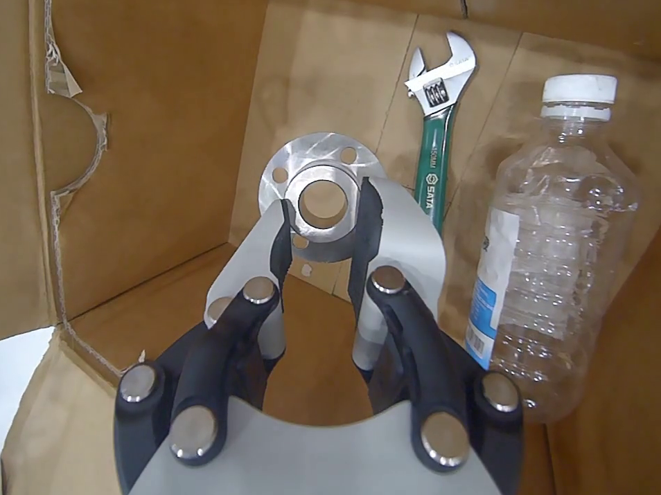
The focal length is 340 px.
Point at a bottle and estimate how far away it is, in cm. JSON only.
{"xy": [565, 198], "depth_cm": 15.2}
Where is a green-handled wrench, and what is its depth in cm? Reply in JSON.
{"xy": [439, 86], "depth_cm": 20.4}
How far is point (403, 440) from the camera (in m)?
0.06
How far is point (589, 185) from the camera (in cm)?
14.9
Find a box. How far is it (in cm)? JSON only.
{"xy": [226, 7], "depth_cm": 21.8}
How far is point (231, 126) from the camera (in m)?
0.27
